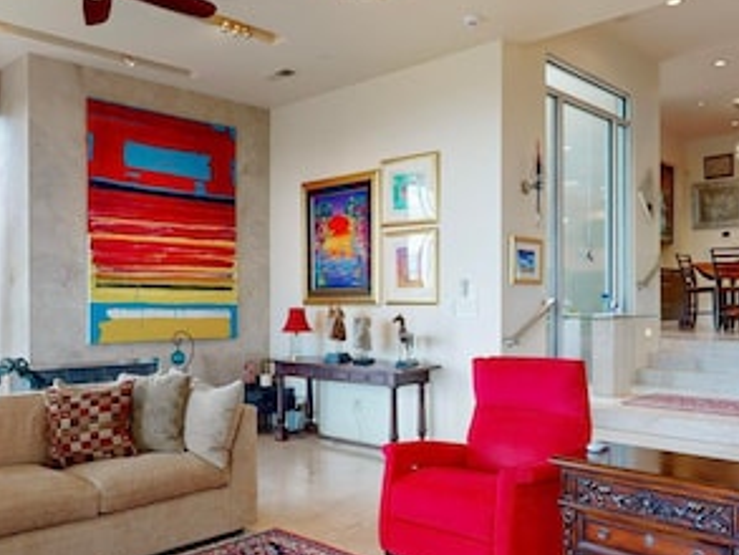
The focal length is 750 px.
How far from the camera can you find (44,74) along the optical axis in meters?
5.99

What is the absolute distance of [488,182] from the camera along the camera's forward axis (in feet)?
18.6

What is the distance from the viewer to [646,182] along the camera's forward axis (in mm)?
7375

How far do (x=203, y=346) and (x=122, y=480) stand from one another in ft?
11.3

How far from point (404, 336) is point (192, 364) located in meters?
2.08

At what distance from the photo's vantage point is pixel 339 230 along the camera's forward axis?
6852 mm

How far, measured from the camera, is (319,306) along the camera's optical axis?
23.3 ft

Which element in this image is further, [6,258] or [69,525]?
[6,258]

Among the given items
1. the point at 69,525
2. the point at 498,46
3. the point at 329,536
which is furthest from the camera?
the point at 498,46

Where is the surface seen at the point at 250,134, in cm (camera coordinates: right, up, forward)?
(-118, 141, 748)

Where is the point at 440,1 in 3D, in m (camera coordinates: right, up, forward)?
(0.46, 1.78, 4.89)

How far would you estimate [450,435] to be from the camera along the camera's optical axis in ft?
19.6

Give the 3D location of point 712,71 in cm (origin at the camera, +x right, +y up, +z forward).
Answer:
(380, 226, 829)

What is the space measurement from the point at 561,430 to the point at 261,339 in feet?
14.7

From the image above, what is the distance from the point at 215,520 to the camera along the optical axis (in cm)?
397

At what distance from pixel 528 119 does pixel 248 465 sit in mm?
3425

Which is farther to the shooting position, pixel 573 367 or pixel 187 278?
pixel 187 278

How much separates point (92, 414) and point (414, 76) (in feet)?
12.5

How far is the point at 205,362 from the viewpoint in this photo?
7.05m

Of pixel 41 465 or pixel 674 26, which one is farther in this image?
pixel 674 26

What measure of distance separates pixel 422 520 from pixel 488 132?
329 centimetres

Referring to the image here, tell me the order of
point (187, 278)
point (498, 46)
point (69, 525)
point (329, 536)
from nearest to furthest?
1. point (69, 525)
2. point (329, 536)
3. point (498, 46)
4. point (187, 278)

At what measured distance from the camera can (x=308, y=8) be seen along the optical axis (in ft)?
16.6
